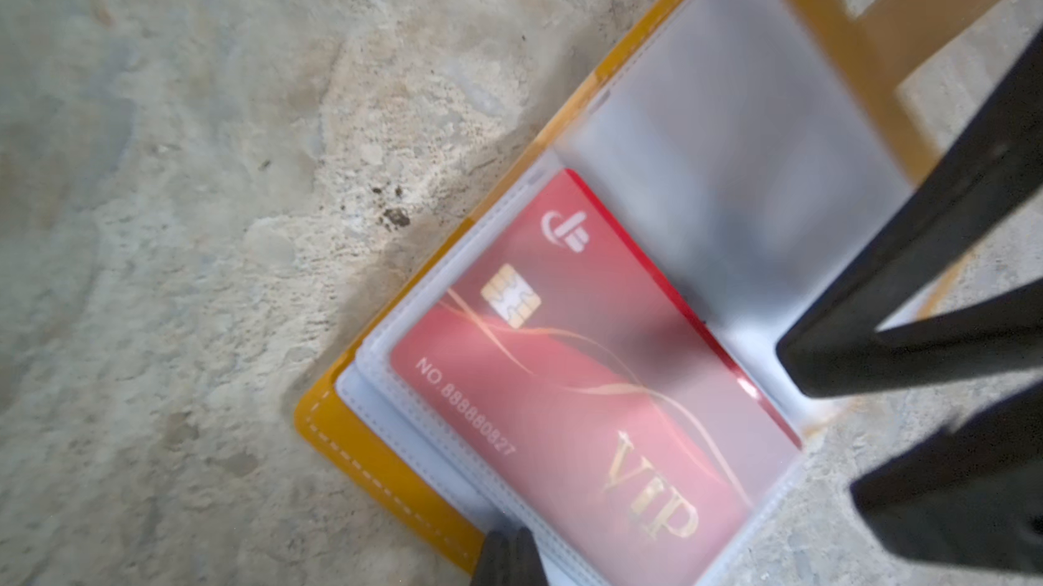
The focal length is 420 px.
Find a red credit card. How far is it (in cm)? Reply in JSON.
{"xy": [563, 358], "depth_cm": 9.0}
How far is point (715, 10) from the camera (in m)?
0.113
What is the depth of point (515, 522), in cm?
9.0
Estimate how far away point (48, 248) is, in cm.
8.1
